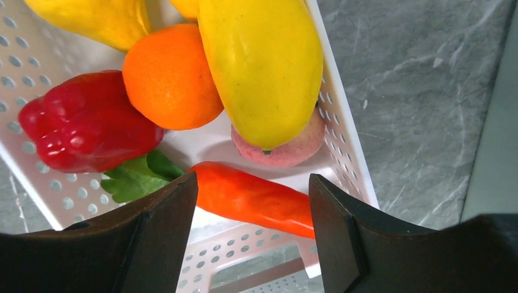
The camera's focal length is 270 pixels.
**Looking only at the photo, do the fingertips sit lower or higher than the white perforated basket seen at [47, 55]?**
lower

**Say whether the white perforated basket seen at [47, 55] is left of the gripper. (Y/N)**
Y

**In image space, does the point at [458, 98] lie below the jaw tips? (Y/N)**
N

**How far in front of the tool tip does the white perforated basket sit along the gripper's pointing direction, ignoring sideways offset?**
about 113mm

